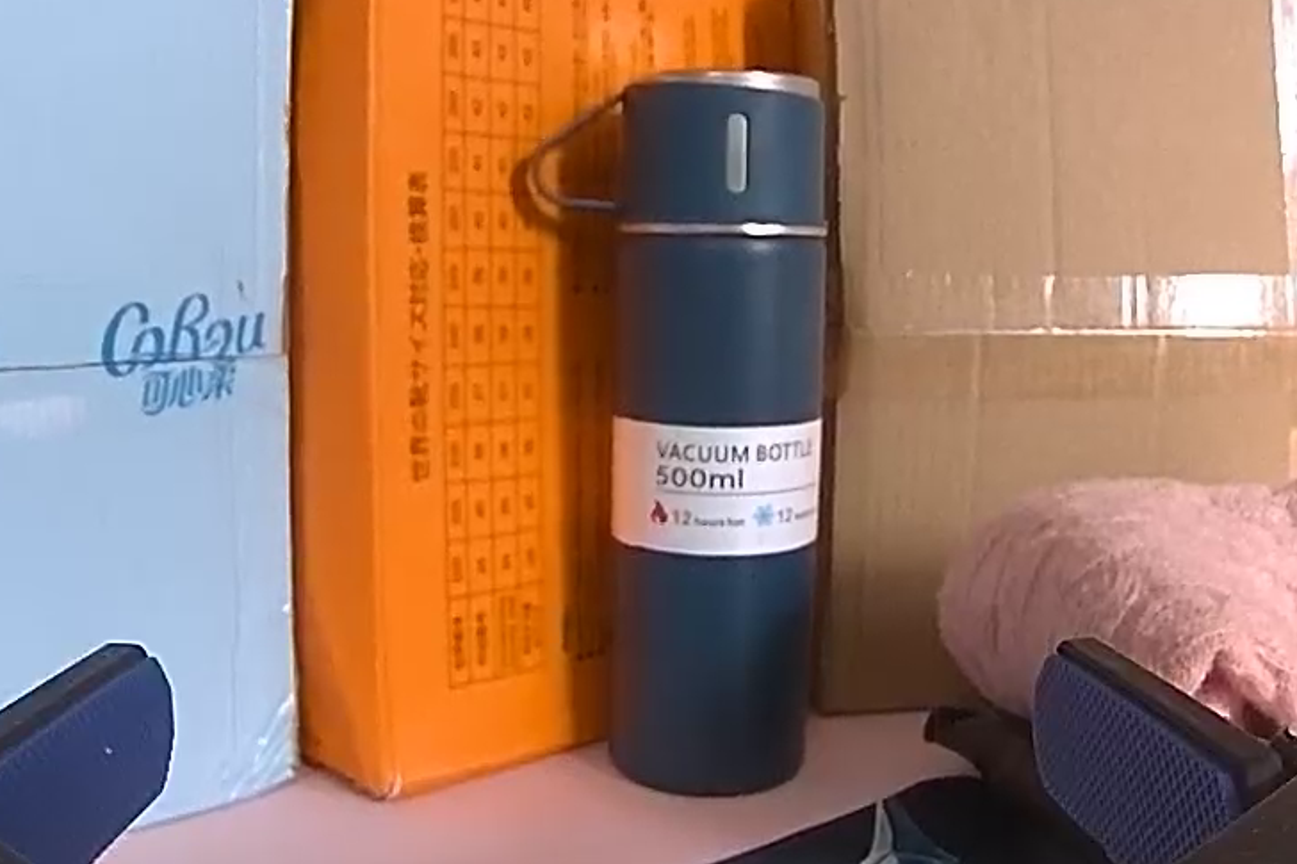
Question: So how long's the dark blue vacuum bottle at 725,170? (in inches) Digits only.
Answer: 8.6

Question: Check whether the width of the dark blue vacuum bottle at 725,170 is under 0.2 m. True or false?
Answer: True.

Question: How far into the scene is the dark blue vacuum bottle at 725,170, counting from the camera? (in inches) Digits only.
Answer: 15.0

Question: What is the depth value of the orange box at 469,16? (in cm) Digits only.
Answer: 39.7

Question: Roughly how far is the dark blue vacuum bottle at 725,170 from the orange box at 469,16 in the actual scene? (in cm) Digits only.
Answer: 9.2

